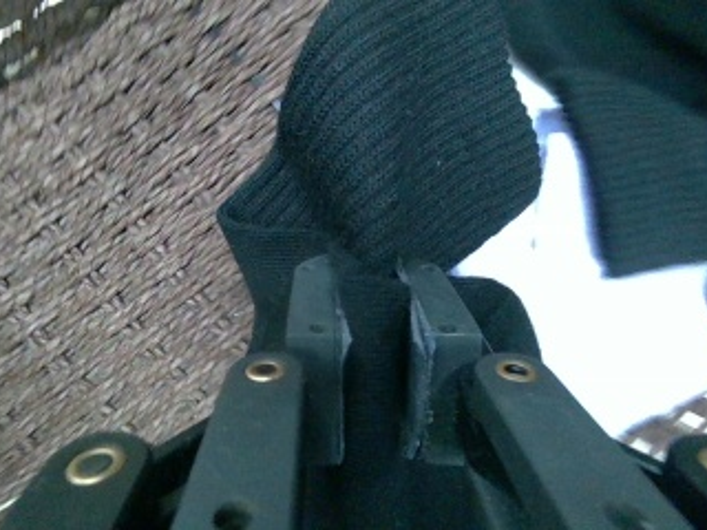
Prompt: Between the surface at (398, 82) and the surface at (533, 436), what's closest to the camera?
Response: The surface at (533, 436)

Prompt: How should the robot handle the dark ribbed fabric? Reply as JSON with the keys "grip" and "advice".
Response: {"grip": "gentle but secure", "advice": "Move slowly so the knit doesn't snag or stretch."}

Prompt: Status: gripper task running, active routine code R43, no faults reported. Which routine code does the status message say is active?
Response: The active routine code is R43.

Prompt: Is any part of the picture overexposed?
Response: Yes, the white area on the right

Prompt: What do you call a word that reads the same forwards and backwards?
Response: A palindrome

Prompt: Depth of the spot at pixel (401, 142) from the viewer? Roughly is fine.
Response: Around 4 inches

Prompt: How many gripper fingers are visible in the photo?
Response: Two fingers

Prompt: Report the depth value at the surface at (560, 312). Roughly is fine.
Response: Around 7 inches

